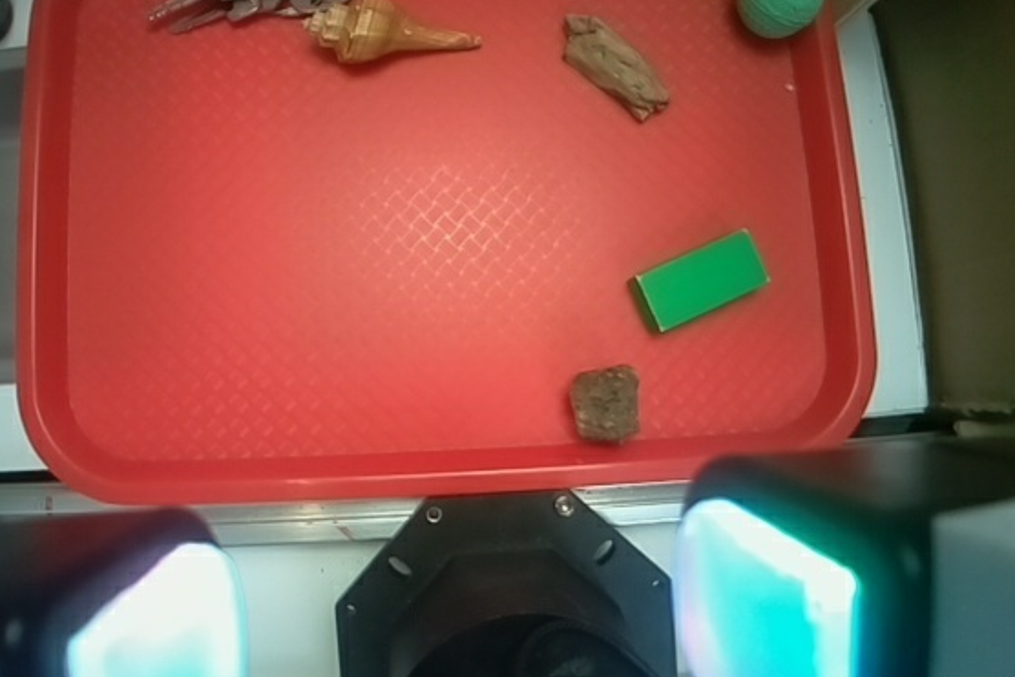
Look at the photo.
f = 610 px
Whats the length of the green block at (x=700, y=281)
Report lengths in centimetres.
Roughly 6.2 centimetres at its longest.

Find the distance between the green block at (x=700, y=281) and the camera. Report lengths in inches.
I'd estimate 10.9 inches.

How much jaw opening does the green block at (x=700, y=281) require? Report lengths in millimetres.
My estimate is 28 millimetres.

